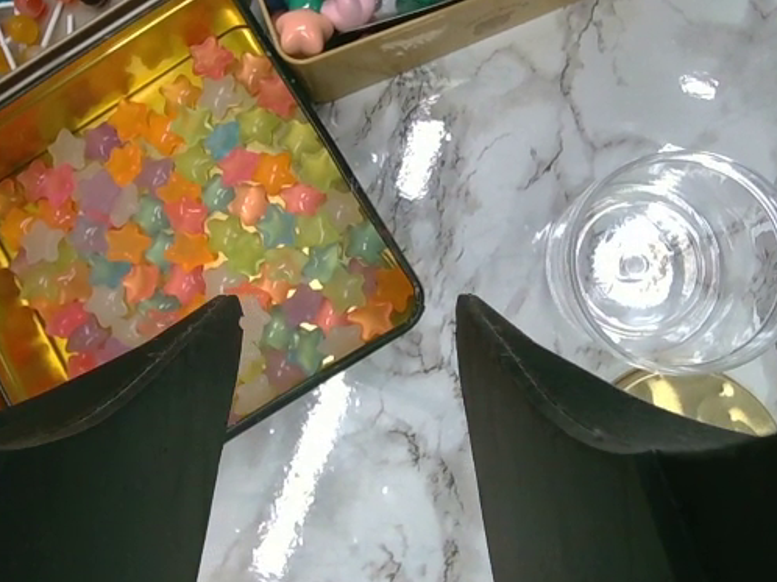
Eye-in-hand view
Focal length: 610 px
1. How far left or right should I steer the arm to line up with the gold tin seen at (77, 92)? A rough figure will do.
0.13 m to the left
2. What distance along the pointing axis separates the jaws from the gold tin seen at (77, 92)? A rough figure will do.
about 0.15 m
